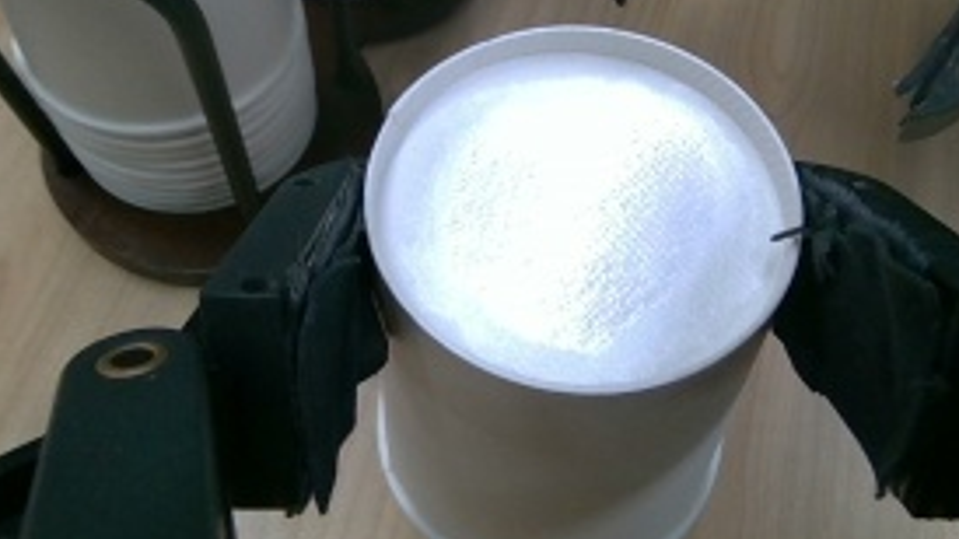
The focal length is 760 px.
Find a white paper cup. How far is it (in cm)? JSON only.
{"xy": [586, 187], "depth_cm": 9.6}
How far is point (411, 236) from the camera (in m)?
0.09
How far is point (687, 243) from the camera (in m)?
0.09
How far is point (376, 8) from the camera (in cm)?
27.8
